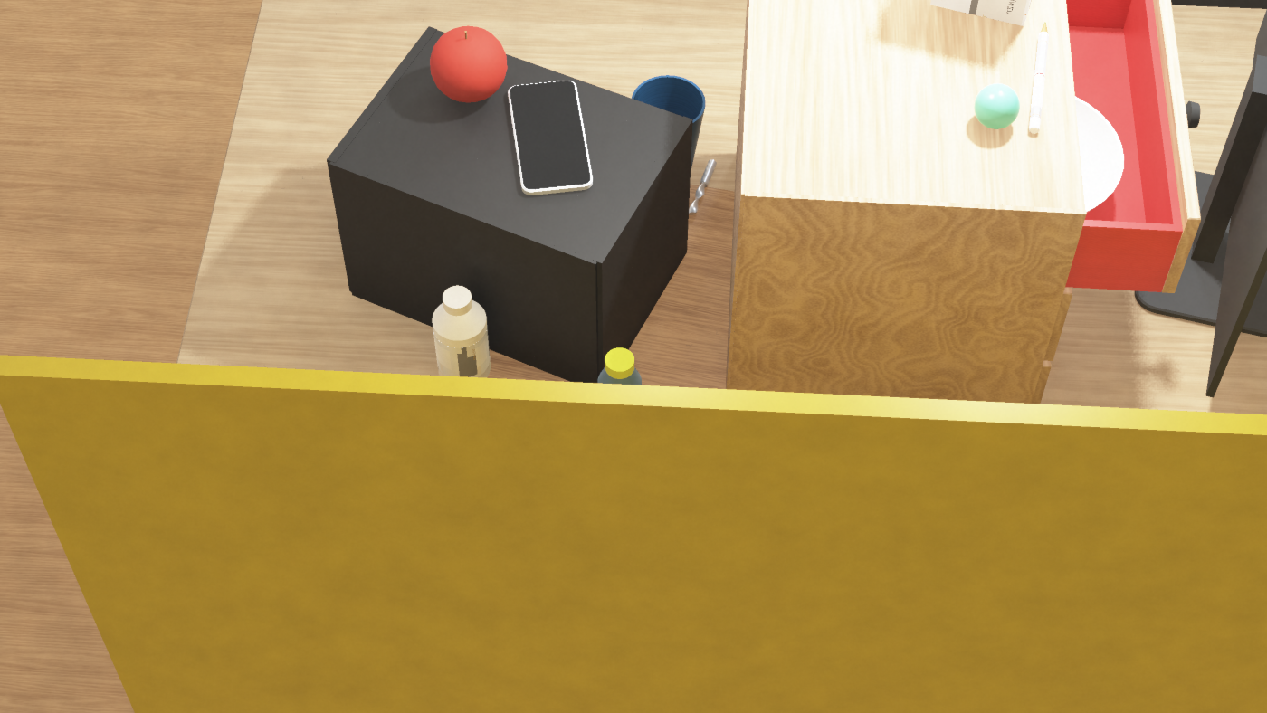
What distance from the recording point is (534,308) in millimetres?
2079

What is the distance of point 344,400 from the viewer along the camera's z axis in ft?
5.298

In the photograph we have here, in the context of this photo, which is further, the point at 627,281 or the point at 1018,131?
the point at 627,281

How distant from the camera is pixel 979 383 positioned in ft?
6.699

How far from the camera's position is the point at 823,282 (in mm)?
1927

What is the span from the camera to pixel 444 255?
6.821 feet

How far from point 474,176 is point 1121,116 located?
670 millimetres

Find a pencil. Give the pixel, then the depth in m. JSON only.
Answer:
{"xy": [1039, 80], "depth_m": 1.909}

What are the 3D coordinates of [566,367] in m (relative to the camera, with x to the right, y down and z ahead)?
(-0.072, 0.012, 2.137)

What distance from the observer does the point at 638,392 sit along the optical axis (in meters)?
1.606

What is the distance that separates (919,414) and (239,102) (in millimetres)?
1125

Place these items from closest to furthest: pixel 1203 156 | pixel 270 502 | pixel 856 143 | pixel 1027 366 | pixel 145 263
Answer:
1. pixel 270 502
2. pixel 856 143
3. pixel 1027 366
4. pixel 1203 156
5. pixel 145 263

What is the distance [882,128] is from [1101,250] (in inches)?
9.31

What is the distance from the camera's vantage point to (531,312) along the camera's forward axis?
6.845 ft

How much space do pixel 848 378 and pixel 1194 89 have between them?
0.686 meters

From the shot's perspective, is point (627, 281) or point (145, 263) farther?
point (145, 263)

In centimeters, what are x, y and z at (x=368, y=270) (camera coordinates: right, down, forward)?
(-28.9, -9.4, 216.8)

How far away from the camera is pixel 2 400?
64.63 inches
